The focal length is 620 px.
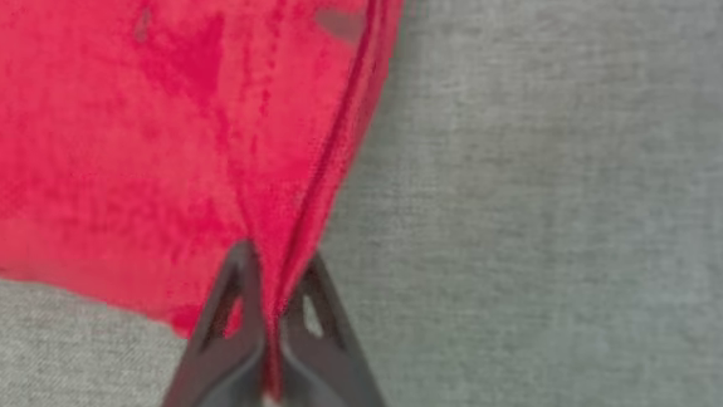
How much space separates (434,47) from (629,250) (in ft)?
0.185

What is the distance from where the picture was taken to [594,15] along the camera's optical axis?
131 mm

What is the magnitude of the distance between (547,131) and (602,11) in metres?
0.026

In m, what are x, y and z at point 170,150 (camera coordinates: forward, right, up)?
(0.127, -0.040, 0.012)

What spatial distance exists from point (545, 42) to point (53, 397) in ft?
0.439

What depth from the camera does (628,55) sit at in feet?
0.430

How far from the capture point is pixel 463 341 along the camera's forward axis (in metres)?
0.133

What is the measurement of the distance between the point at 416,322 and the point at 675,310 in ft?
0.166

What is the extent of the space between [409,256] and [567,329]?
3.5 cm

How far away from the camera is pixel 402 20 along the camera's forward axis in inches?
5.18

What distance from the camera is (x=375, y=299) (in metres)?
0.133

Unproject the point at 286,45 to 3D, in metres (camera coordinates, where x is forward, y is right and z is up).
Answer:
(0.120, -0.015, 0.031)

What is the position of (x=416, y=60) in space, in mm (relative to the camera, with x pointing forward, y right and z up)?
(132, 11, 29)

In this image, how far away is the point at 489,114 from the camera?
132mm

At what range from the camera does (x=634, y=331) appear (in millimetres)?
132

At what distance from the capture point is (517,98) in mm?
132

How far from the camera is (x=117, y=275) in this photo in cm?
12.9

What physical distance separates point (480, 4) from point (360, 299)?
0.215 feet
